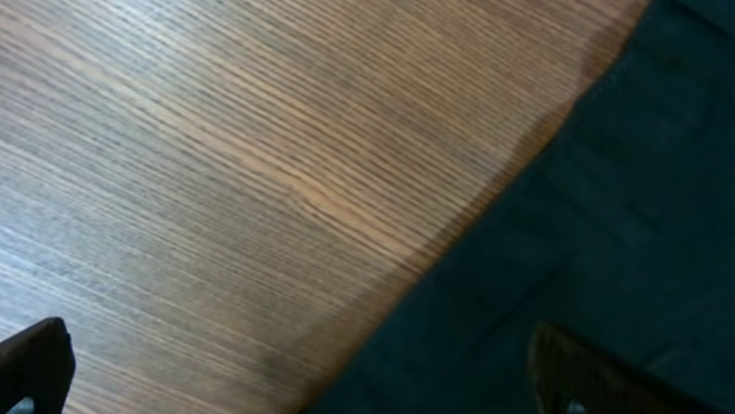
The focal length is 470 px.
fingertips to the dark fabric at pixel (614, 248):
159 mm
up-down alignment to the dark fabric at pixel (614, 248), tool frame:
down by 38 mm
